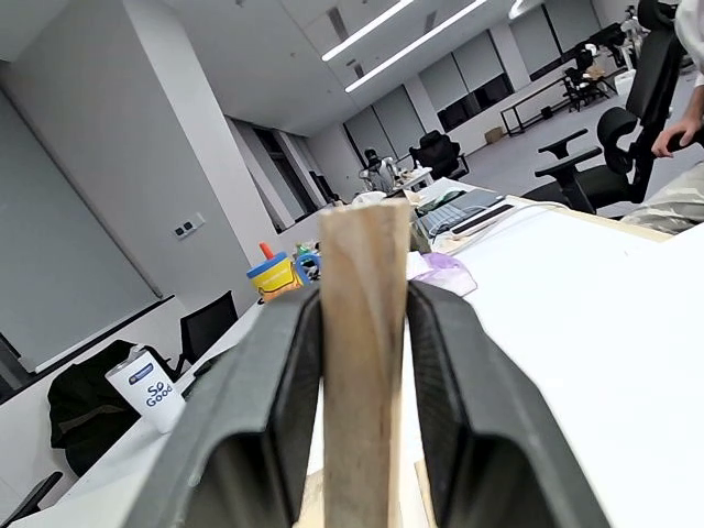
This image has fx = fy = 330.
Tell me if the spot at pixel (663, 255) is nearer to the camera than 90 centimetres.

yes

closest to cam between the spot at pixel (298, 359) and the spot at pixel (554, 347)?

the spot at pixel (298, 359)

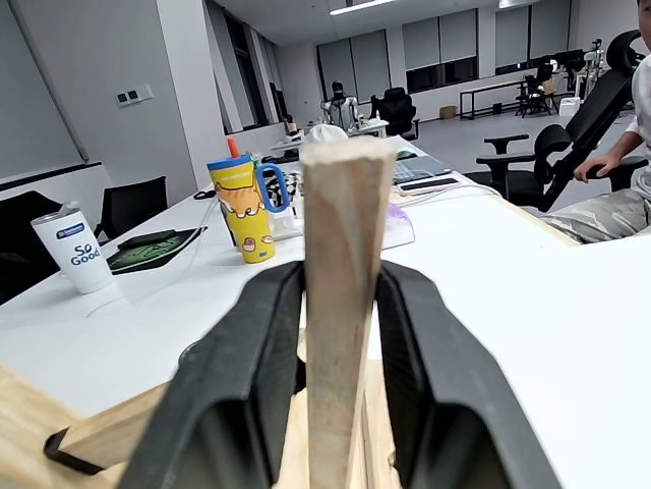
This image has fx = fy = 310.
Tell me if the spot at pixel (581, 339) is nearer to the camera than 20 centimetres.

no

closest to cam between the spot at pixel (356, 386) and the spot at pixel (241, 302)?

the spot at pixel (241, 302)

